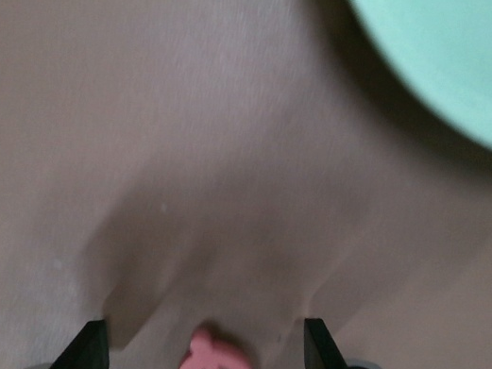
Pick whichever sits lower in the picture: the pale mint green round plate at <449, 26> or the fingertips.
the fingertips
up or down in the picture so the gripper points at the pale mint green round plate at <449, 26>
up
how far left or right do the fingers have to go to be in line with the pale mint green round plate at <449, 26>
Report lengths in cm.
9.2 right
